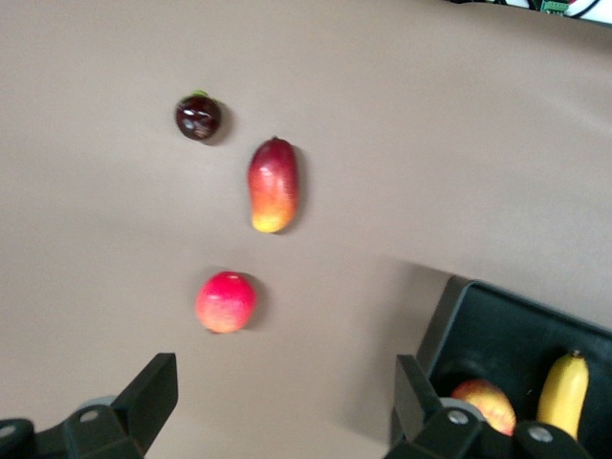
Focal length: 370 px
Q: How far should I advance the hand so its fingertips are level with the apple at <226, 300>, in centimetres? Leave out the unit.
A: 30.0
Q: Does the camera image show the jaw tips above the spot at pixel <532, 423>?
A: yes
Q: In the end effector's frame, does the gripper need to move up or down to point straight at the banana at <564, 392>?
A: down
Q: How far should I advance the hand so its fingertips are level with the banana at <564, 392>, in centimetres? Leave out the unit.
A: 25.8
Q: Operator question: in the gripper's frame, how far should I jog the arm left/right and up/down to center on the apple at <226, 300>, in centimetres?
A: 9.5 left / 4.9 down
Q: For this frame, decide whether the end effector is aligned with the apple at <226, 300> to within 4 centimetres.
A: no
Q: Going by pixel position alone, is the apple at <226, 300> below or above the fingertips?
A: above
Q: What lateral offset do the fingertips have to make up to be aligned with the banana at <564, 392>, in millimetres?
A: 312 right
